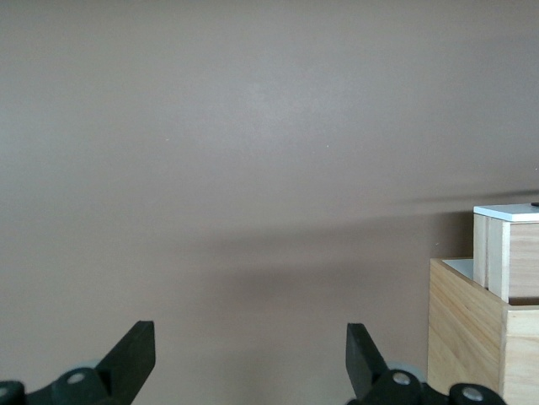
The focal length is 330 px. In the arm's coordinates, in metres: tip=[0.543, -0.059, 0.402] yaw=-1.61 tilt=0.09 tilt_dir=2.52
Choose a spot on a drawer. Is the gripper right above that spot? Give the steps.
Drawer: pixel (508, 245)
Going straight down, the gripper lands at: (278, 203)
Error right in the image: about 0.282 m
Error up in the image: about -0.027 m
Image right, in the arm's axes = (cos(yaw), sin(yaw)) = (cos(-1.61), sin(-1.61)) = (-0.039, -0.999)
Image up, in the arm's axes = (-sin(yaw), cos(yaw)) = (0.999, -0.039)
Move = error right * image right + error up * image up = 0.282 * (-0.039, -0.999) + (-0.027) * (0.999, -0.039) = (-0.038, -0.281) m
Goal = tip + move = (0.543, -0.059) + (-0.038, -0.281) = (0.505, -0.340) m
Distance to move = sqrt((-0.038)^2 + (-0.281)^2) = 0.284 m
Lined up (within 0.02 m)? 0.284 >= 0.02, so no
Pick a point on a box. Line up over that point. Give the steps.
Box: pixel (467, 329)
Going straight down, the gripper lands at: (278, 203)
Error right in the image: about 0.273 m
Error up in the image: about -0.166 m
Image right, in the arm's axes = (cos(yaw), sin(yaw)) = (cos(-1.61), sin(-1.61)) = (-0.039, -0.999)
Image up, in the arm's axes = (-sin(yaw), cos(yaw)) = (0.999, -0.039)
Move = error right * image right + error up * image up = 0.273 * (-0.039, -0.999) + (-0.166) * (0.999, -0.039) = (-0.176, -0.266) m
Goal = tip + move = (0.543, -0.059) + (-0.176, -0.266) = (0.367, -0.325) m
Distance to move = sqrt((-0.176)^2 + (-0.266)^2) = 0.319 m
Already lined up (within 0.02 m)? 0.319 >= 0.02, so no
